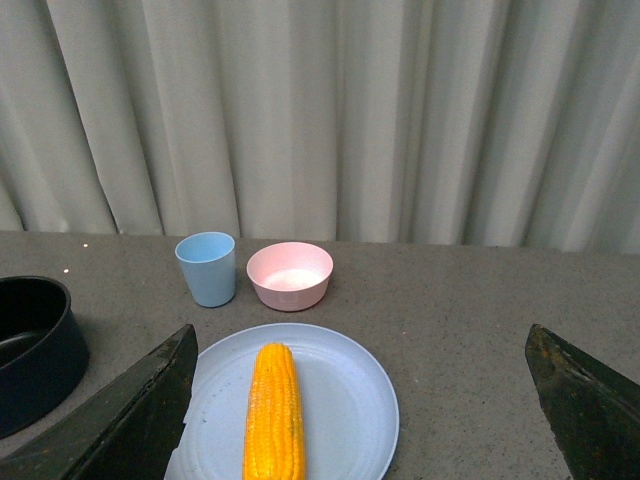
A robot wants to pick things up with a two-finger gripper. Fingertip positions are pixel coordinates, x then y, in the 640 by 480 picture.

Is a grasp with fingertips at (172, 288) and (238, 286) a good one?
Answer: No

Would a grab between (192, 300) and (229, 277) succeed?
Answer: No

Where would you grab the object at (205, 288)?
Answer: [[176, 277], [240, 274]]

